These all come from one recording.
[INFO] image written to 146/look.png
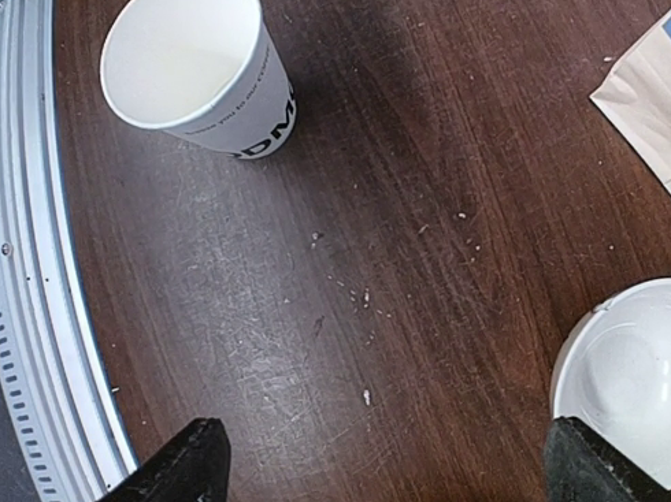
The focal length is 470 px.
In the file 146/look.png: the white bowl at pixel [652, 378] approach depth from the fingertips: 11 cm
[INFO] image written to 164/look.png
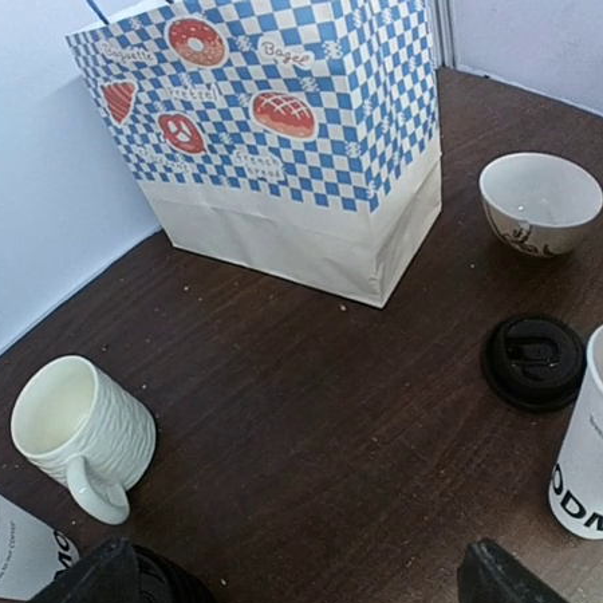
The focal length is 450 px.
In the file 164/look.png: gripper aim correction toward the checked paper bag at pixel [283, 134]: 1 cm left / 9 cm up
